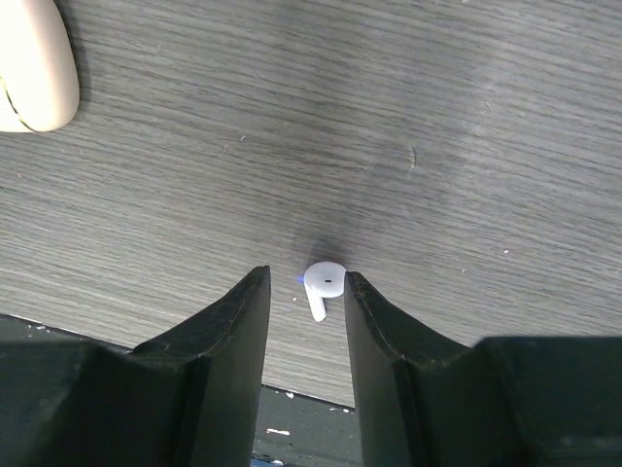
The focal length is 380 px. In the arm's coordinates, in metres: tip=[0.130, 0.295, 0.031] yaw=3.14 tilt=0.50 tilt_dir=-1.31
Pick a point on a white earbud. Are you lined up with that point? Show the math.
White earbud: pixel (325, 277)
Where the gripper would land: (309, 265)
Gap right in the picture ≈ 0.007 m
Gap up in the picture ≈ -0.003 m
Picture right, in the arm's axes = (cos(yaw), sin(yaw)) = (cos(3.14), sin(3.14)) = (-1.000, 0.002)
Picture up, in the arm's axes = (-sin(yaw), cos(yaw)) = (-0.002, -1.000)
Move = gap right * picture right + gap up * picture up = 0.007 * (-1.000, 0.002) + (-0.003) * (-0.002, -1.000) = (-0.007, 0.003) m
Goal = tip + move = (0.130, 0.295) + (-0.007, 0.003) = (0.123, 0.298) m
Length of the move = sqrt((-0.007)^2 + 0.003^2) = 0.008 m
Lined up (within 0.02 m)? 0.008 < 0.02, so yes
